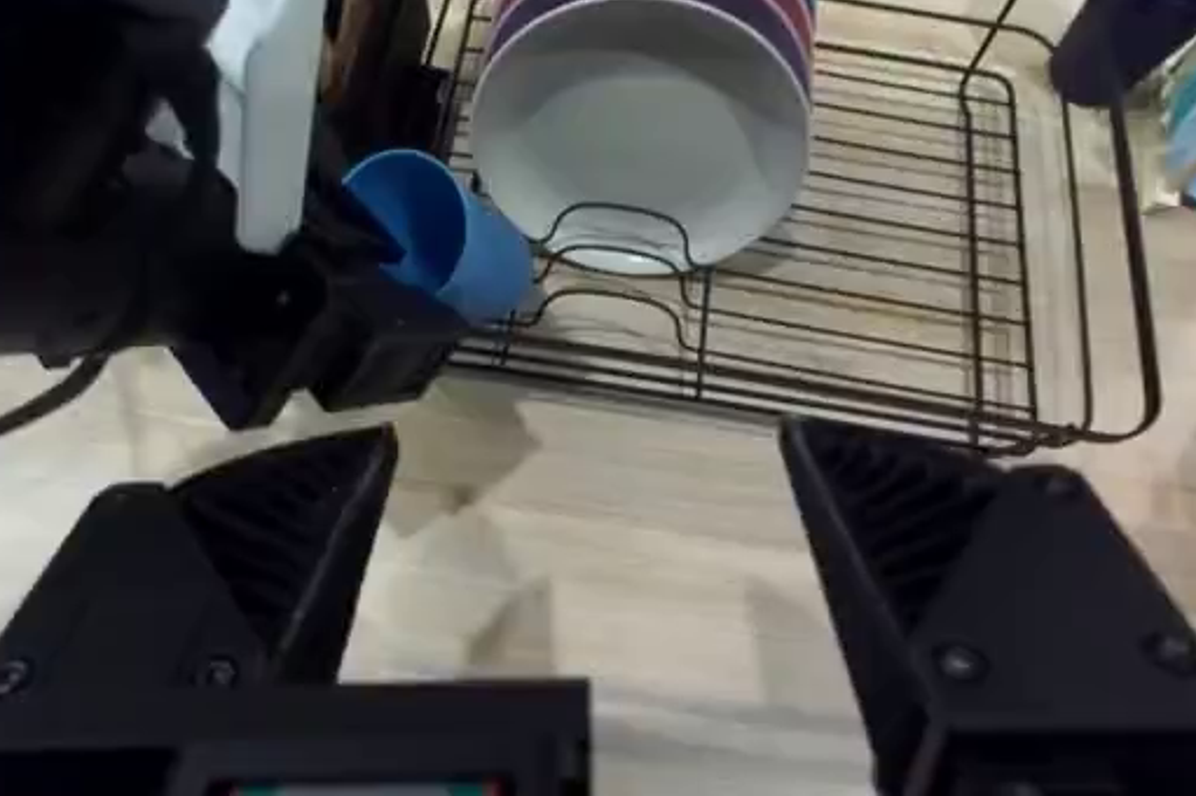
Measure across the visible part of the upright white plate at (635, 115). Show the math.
Actual span ≈ 16.9 cm
Edges: (473, 133), (808, 133)
Apparent span = 808 - 473 = 335 px
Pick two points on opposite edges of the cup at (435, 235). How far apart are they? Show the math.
Actual span ≈ 10.4 cm
Edges: (353, 168), (519, 305)
Apparent span = sqrt((519 - 353)^2 + (305 - 168)^2) = 215 px
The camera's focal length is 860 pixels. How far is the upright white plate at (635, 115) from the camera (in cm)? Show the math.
Depth = focal length * actual span / apparent span = 860 * 16.9 / 335 = 43.4 cm
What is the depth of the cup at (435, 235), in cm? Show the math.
Depth = focal length * actual span / apparent span = 860 * 10.4 / 215 = 41.6 cm
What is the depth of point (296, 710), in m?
0.101
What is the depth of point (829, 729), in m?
0.424
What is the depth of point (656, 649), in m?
0.432
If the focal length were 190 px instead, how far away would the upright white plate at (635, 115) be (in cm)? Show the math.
Depth = focal length * actual span / apparent span = 190 * 16.9 / 335 = 9.6 cm
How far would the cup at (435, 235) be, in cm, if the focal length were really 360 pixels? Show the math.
Depth = focal length * actual span / apparent span = 360 * 10.4 / 215 = 17.4 cm
